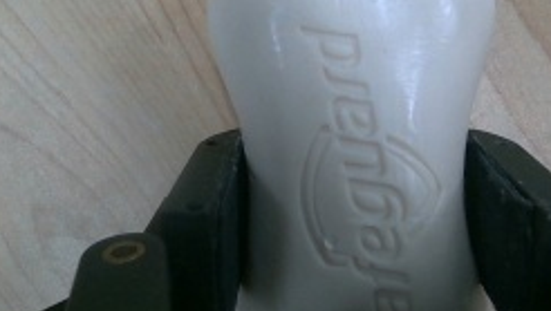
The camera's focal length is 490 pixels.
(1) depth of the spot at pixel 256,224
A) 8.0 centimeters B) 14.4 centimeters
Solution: A
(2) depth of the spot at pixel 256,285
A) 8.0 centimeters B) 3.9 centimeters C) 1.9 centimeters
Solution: A
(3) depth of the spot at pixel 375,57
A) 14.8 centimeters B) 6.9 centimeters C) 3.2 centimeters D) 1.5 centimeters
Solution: B
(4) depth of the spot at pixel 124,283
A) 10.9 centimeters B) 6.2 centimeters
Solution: B
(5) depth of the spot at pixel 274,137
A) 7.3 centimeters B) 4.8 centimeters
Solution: A
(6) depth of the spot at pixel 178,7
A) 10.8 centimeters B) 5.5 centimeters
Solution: A
